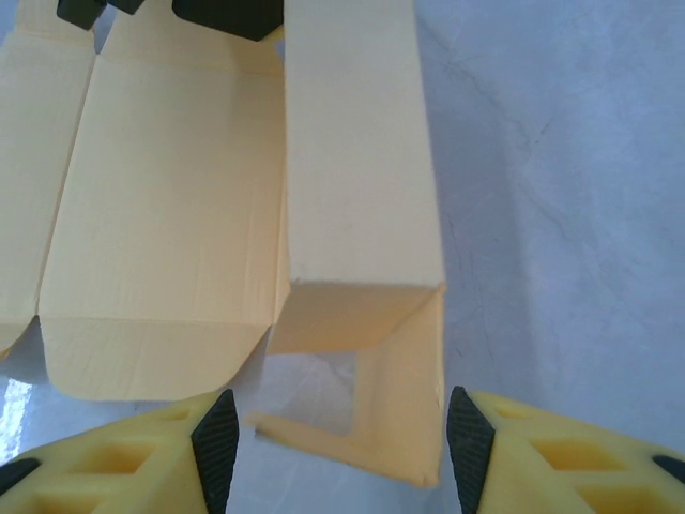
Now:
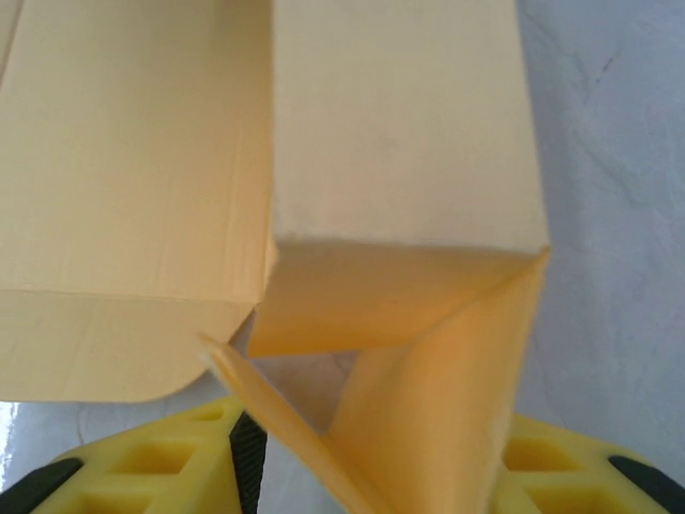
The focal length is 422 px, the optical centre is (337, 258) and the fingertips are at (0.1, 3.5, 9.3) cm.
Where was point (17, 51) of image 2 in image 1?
[81, 136]
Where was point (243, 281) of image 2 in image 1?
[258, 307]
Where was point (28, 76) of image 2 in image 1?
[90, 154]
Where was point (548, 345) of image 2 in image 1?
[500, 354]
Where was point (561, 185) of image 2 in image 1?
[509, 227]
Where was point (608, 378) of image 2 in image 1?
[547, 379]
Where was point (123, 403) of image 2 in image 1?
[170, 401]
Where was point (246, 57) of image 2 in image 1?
[257, 134]
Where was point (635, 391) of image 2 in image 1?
[570, 389]
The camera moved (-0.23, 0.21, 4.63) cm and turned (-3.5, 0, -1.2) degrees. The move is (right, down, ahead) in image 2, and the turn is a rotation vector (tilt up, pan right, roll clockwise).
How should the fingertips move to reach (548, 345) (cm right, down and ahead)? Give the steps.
Match in image 1: (500, 354)
Lens distortion: small
Without the rotation = (500, 354) rotated by (3.5, 0, 1.2) degrees = (496, 331)
Disparity in x = 496 - 548 = -52 px
Pixels from centre = 496 - 337 = 159 px
Depth = (focal length × move right - pixels from centre × move ahead) / disparity = (422 × (-0.23) - 159 × 4.63) / (-52) = (-97.06 - 736.17) / (-52) = -833.23 / (-52) = 16.0 cm
Right of the camera = (x - centre x) × depth / focal length = (548 - 337) × 16.0 / 422 = 8.0 cm
Down from the camera = (y - centre y) × depth / focal length = (345 - 258) × 16.0 / 422 = 3.3 cm
From the fingertips = (right, down, depth) - fingertips = (8.0, 3.3, 16.0) - (0.1, 3.5, 9.3) = (7.9, -0.2, 6.7) cm
Between the fingers? no
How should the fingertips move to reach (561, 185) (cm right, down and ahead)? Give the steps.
Match in image 1: (509, 227)
Lens distortion: small
Without the rotation = (509, 227) rotated by (3.5, 0, 1.2) degrees = (511, 205)
Disparity in x = 511 - 561 = -50 px
Pixels from centre = 511 - 337 = 174 px
Depth = (focal length × move right - pixels from centre × move ahead) / disparity = (422 × (-0.23) - 174 × 4.63) / (-50) = (-97.06 - 805.62) / (-50) = -902.68 / (-50) = 18.1 cm
Right of the camera = (x - centre x) × depth / focal length = (561 - 337) × 18.1 / 422 = 9.6 cm
Down from the camera = (y - centre y) × depth / focal length = (185 - 258) × 18.1 / 422 = -3.1 cm
From the fingertips = (right, down, depth) - fingertips = (9.6, -3.1, 18.1) - (0.1, 3.5, 9.3) = (9.5, -6.6, 8.8) cm
Between the fingers? no
